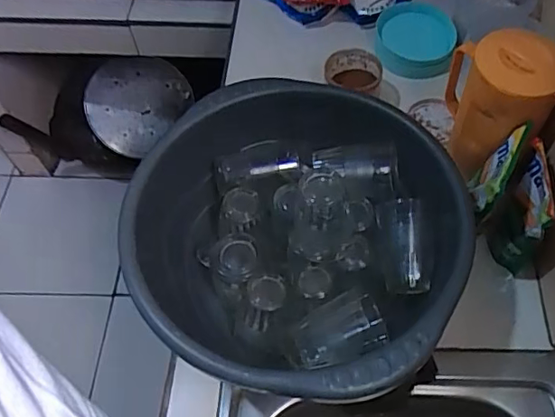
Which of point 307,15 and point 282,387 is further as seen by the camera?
point 307,15

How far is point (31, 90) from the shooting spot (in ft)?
5.367

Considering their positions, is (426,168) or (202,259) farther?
(202,259)

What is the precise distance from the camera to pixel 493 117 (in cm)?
61.9

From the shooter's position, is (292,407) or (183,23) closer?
(292,407)

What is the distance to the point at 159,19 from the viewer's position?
128.7cm

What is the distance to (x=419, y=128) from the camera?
0.598m

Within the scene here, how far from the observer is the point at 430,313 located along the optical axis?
0.483 m

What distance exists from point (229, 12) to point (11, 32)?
1.646ft

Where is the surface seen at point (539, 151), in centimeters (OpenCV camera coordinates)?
(30.1, -6.5, 58.9)

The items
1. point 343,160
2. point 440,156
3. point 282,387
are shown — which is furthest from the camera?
point 343,160

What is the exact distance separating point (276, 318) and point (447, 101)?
402 mm

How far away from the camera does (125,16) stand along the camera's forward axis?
4.254 ft

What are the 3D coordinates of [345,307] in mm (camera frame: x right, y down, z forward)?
(70, 99, 533)

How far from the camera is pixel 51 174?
1.800 meters

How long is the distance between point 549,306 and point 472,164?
0.205 m

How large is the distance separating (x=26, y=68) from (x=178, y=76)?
412 millimetres

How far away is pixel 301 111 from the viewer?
0.664 metres

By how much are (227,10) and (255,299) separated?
90.7cm

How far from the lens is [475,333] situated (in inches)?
24.52

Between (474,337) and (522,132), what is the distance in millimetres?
247

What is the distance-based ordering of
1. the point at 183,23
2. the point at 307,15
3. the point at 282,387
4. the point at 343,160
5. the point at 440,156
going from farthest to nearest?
the point at 183,23, the point at 307,15, the point at 343,160, the point at 440,156, the point at 282,387

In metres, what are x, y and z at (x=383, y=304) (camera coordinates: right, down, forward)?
(0.121, 0.108, 0.594)
